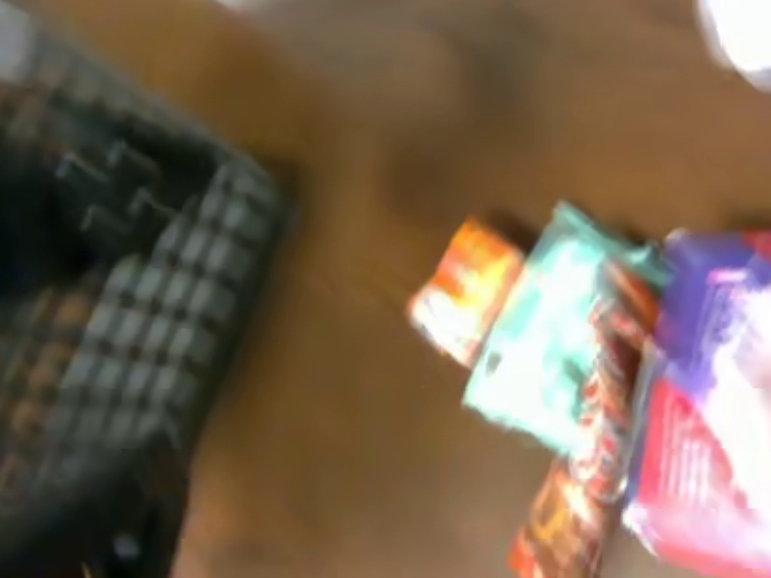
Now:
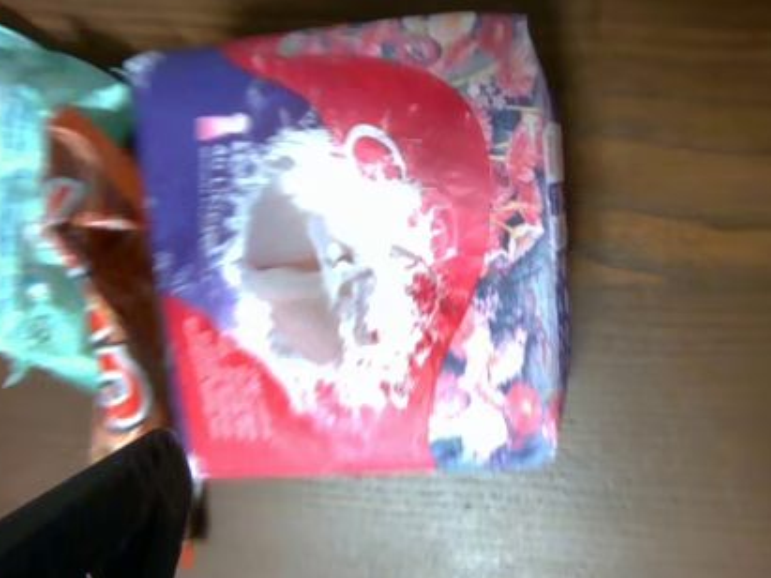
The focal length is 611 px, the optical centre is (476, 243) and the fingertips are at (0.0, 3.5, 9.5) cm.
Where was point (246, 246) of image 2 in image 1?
[732, 350]
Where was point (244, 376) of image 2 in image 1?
[699, 448]
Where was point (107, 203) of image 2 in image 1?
[625, 315]
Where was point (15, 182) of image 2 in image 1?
[564, 297]
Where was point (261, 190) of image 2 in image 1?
[750, 317]
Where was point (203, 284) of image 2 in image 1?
[689, 372]
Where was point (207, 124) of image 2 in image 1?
[717, 273]
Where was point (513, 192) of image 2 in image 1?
out of view
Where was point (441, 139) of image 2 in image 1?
out of view
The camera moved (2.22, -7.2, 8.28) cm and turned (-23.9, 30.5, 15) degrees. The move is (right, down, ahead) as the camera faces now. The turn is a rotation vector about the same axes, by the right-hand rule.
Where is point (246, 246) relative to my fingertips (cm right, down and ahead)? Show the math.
Match in image 1: (732, 350)
Lens distortion: small
With the camera's turn undone = (732, 350) rotated by (23.9, -30.5, -15) degrees = (378, 64)
Shift in y = 64 − 246 = -182 px
Pixels from centre = 64 − 243 = -179 px
Depth = (focal length × move down − pixels from centre × move ahead) ÷ shift = (611 × (-7.2) − (-179) × 8.28) ÷ (-182) = (-4399.2 − (-1482.12)) ÷ (-182) = -2917.08 ÷ (-182) = 16.0 cm
Right of the camera = (x − centre x) × depth ÷ focal length = (246 − 476) × 16.0 ÷ 611 = -6.0 cm
Down from the camera = (y − centre y) × depth ÷ focal length = (246 − 243) × 16.0 ÷ 611 = 0.1 cm
From the fingertips = (right, down, depth) − fingertips = (-6.0, 0.1, 16.0) − (0.0, 3.5, 9.5) = (-6.0, -3.4, 6.5) cm
Between the fingers? no
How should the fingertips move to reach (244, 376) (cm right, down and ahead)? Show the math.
Match in image 1: (699, 448)
Lens distortion: small
With the camera's turn undone = (699, 448) rotated by (23.9, -30.5, -15) degrees = (369, 162)
Shift in y = 162 − 376 = -214 px
Pixels from centre = 162 − 243 = -81 px
Depth = (focal length × move down − pixels from centre × move ahead) ÷ shift = (611 × (-7.2) − (-81) × 8.28) ÷ (-214) = (-4399.2 − (-670.68)) ÷ (-214) = -3728.52 ÷ (-214) = 17.4 cm
Right of the camera = (x − centre x) × depth ÷ focal length = (244 − 476) × 17.4 ÷ 611 = -6.6 cm
Down from the camera = (y − centre y) × depth ÷ focal length = (376 − 243) × 17.4 ÷ 611 = 3.8 cm
From the fingertips = (right, down, depth) − fingertips = (-6.6, 3.8, 17.4) − (0.0, 3.5, 9.5) = (-6.6, 0.3, 7.9) cm
Between the fingers? no
